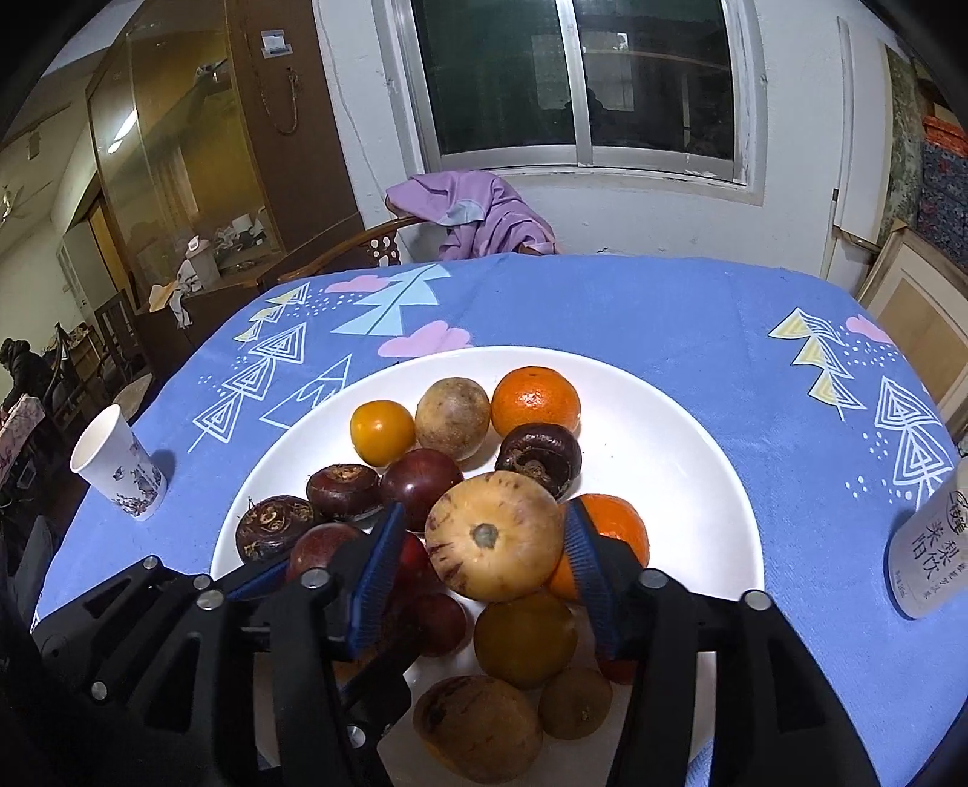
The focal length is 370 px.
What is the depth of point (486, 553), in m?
0.111
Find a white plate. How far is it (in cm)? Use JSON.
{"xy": [678, 461], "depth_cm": 16.6}
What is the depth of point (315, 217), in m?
0.996
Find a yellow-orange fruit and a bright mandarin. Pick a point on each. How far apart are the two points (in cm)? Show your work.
Yellow-orange fruit: at (383, 431), depth ≈ 19.0 cm
Bright mandarin: at (536, 403), depth ≈ 18.2 cm
Offset across the image ≈ 8.0 cm
Depth offset = 19.0 − 18.2 = 0.8 cm
Straight-line distance = √(offset across the image² + depth offset²) = √(8.0² + 0.8²) = 8.0 cm
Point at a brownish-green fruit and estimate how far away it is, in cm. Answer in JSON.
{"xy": [524, 639], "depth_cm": 10.6}
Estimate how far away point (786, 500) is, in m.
0.158
